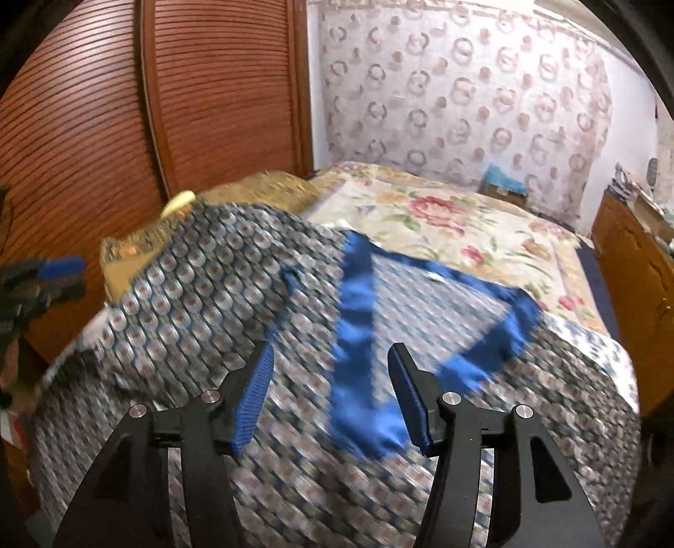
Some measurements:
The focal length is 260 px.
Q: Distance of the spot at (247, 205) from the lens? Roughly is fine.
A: About 30 cm.
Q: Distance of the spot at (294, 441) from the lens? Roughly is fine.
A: About 16 cm.
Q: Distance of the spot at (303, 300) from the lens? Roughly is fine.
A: About 25 cm.
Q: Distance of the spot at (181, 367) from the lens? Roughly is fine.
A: About 19 cm.
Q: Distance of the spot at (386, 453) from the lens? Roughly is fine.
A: About 15 cm.
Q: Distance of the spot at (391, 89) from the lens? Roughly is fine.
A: About 149 cm.
